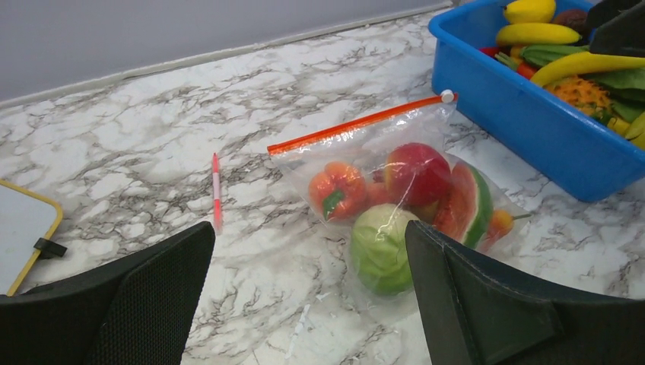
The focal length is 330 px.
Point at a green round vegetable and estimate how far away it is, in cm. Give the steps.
Pixel: (377, 245)
Opposite edges: (378, 294), (386, 204)
Size in pixels = √((386 - 378)² + (294 - 204)²) = 90 px
True size ≈ 9.5 cm
Depth = focal length × true size / size in pixels = 330 × 9.5 / 90 = 34.8 cm
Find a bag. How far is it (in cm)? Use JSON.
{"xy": [373, 172], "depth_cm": 38.6}
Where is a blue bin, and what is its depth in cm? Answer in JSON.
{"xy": [592, 163], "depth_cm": 42.9}
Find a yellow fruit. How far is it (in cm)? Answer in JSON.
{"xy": [525, 33], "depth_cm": 59.1}
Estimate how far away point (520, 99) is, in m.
0.46
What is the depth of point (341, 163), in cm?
40.4
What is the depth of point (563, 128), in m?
0.43
